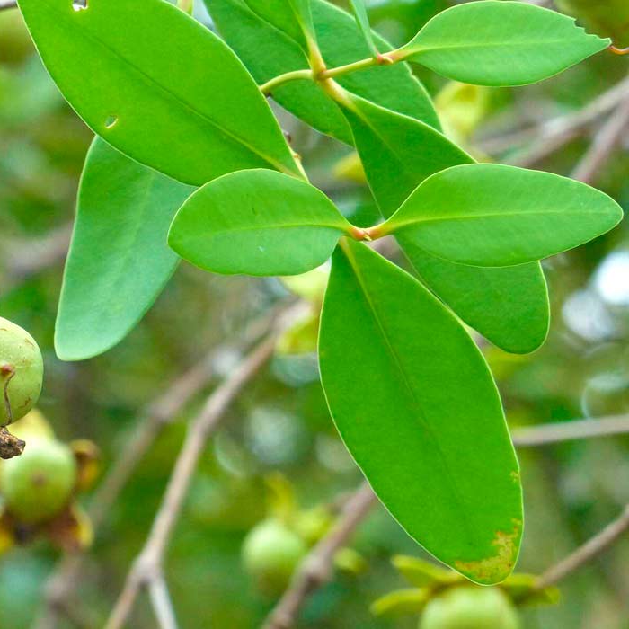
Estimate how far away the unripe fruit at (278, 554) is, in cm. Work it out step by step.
Edges: (294, 530), (255, 581)
Actual size ≈ 2.4 cm
Size in pixels = √((294 − 255)² + (581 − 530)²) = 64 px
Focal length ≈ 2800 px
Depth = focal length × actual size ÷ size in pixels = 2800 × 2.4 ÷ 64 = 105.0 cm
